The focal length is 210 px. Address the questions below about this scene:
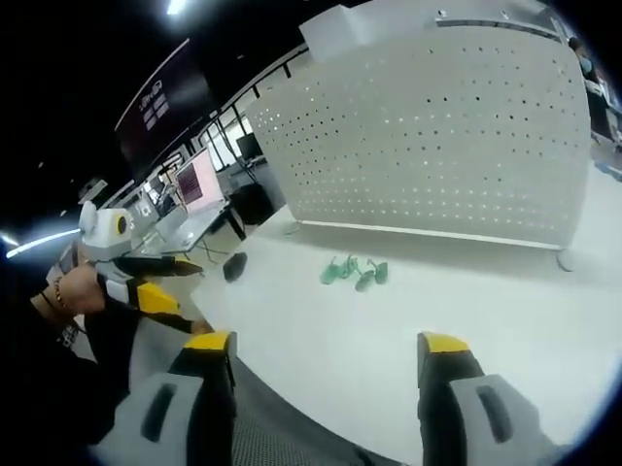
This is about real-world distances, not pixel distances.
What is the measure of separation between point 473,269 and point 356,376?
0.247m

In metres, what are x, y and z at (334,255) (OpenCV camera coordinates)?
(0.022, 0.037, 0.437)

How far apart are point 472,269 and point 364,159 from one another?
0.899 ft

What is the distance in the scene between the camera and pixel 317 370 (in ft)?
0.797

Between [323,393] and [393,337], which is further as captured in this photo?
[393,337]

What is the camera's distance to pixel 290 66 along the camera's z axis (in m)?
2.905

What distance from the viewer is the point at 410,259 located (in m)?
0.350

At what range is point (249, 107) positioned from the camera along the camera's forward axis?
0.415 meters

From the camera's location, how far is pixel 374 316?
0.285 meters

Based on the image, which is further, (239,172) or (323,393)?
(239,172)

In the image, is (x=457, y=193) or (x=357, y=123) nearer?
(x=457, y=193)

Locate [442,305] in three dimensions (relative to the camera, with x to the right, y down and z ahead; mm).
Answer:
(171, 97, 253)

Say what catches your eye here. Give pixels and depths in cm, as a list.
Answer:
- mouse (234,266): 51.6 cm
- perforated plate (437,136): 25.3 cm

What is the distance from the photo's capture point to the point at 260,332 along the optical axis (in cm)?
32.9

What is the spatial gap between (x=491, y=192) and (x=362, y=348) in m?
0.315

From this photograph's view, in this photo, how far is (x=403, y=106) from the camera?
9.91 inches

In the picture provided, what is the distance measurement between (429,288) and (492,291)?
4.24 inches

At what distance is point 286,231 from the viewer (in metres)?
0.604
